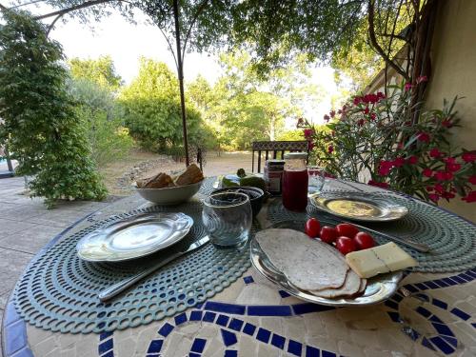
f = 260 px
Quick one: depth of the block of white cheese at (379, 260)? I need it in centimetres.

Looks like 38.9 centimetres.

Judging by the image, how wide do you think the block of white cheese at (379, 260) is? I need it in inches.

Around 1.7 inches across.

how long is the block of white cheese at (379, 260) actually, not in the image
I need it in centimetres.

I'd guess 10.1 centimetres.

